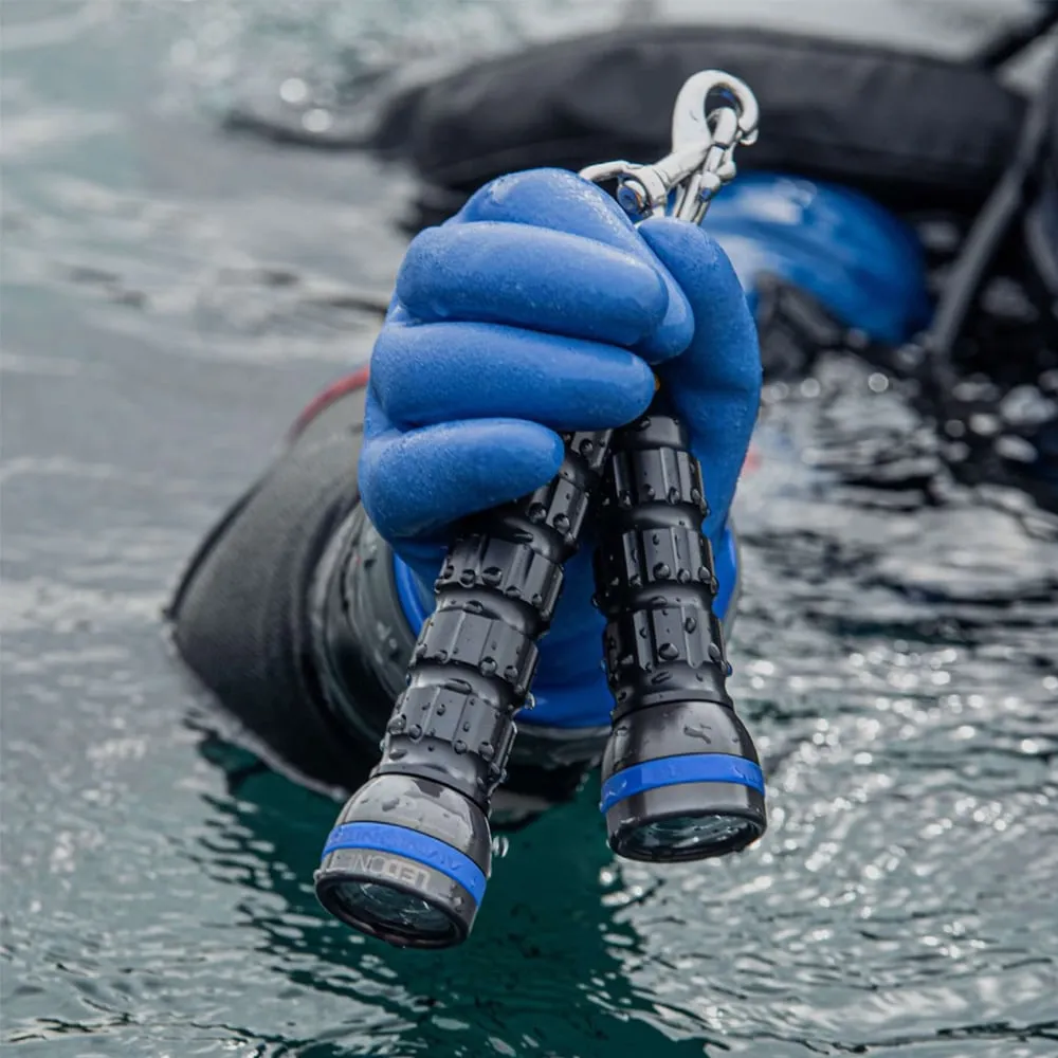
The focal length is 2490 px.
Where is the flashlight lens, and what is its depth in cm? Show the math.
Location: (689, 837)
Edge pixels: (624, 843), (755, 830)
Size in pixels = sqrt((755 - 624)^2 + (843 - 830)^2) = 132 px
Actual size ≈ 3.3 cm
Distance from the camera = focal length * actual size / size in pixels = 2490 * 3.3 / 132 = 62.2 cm
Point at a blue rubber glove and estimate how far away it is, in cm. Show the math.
Location: (542, 372)
Edge pixels: (525, 719), (609, 199)
Size in pixels = sqrt((609 - 525)^2 + (719 - 199)^2) = 527 px
Actual size ≈ 13.7 cm
Distance from the camera = focal length * actual size / size in pixels = 2490 * 13.7 / 527 = 64.7 cm
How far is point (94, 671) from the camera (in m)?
0.922
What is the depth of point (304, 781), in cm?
83.6
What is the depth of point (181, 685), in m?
0.904
